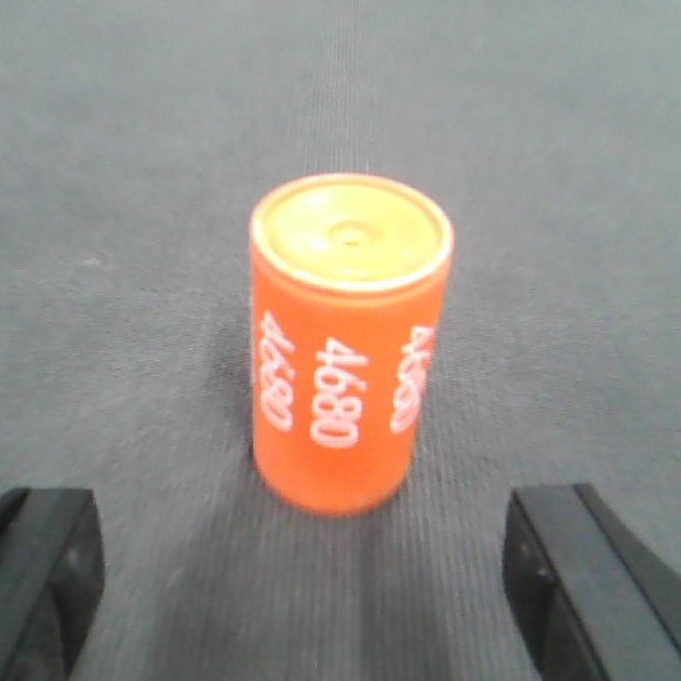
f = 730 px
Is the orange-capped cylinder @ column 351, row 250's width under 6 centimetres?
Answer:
yep
